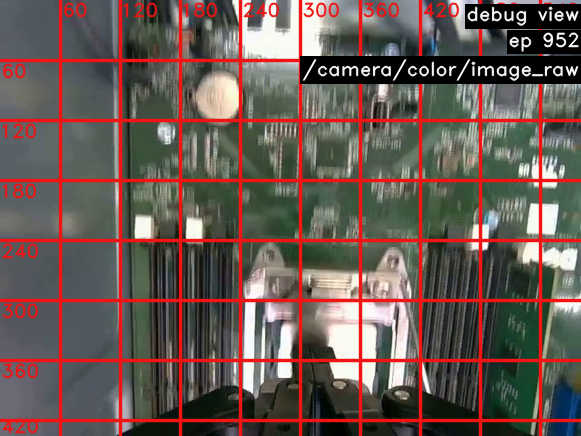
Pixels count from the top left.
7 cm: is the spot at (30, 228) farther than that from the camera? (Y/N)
Y.

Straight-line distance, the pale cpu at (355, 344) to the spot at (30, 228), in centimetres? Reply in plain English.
The real-world distance between the pale cpu at (355, 344) and the spot at (30, 228) is approximately 13.1 cm.

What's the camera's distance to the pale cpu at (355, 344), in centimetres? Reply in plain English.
The camera is separated from the pale cpu at (355, 344) by 16.1 cm.

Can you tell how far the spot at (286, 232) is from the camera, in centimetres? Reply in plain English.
The spot at (286, 232) lies at roughly 16.3 cm from the camera.

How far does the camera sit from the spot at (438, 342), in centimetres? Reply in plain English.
Seen from the camera, the spot at (438, 342) lies at a depth of 16.7 cm.

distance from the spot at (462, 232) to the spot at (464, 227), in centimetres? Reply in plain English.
Between the spot at (462, 232) and the spot at (464, 227), the distance is 0.3 cm.

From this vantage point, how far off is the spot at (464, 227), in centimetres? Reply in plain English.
The spot at (464, 227) appears at a camera distance of 14.7 cm.

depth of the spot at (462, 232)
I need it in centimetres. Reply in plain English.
From the lens, the spot at (462, 232) is about 14.6 cm away.

